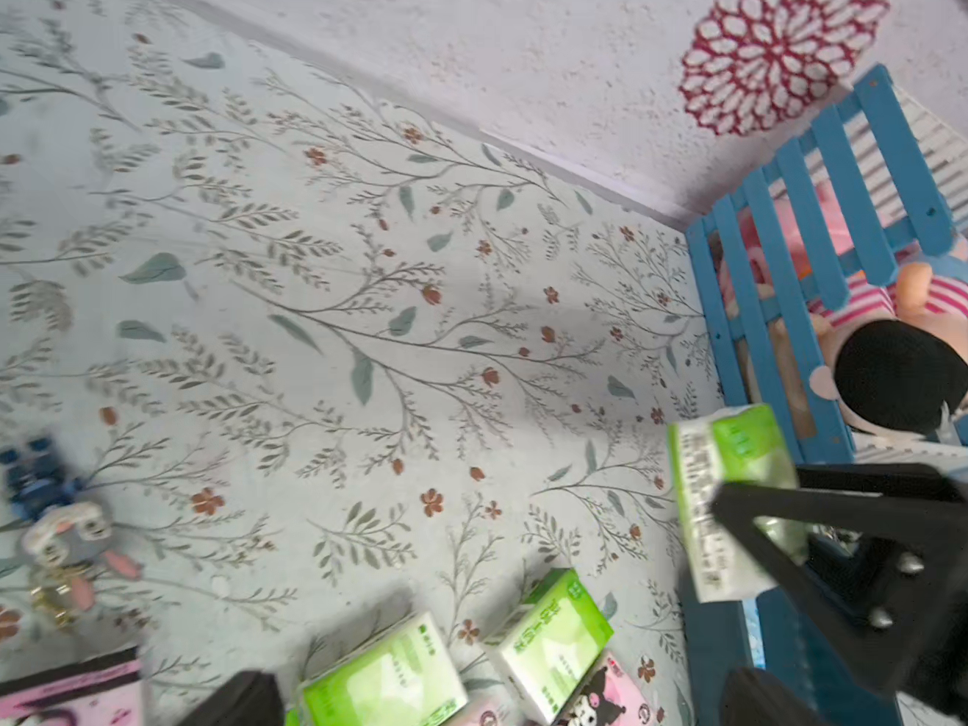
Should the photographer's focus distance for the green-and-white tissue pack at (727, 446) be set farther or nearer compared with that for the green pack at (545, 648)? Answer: nearer
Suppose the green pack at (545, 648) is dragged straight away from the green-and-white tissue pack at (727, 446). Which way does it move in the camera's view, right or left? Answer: left
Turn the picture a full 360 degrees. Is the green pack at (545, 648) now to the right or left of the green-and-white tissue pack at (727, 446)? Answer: left
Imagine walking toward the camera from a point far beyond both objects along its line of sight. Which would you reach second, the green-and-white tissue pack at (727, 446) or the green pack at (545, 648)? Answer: the green-and-white tissue pack
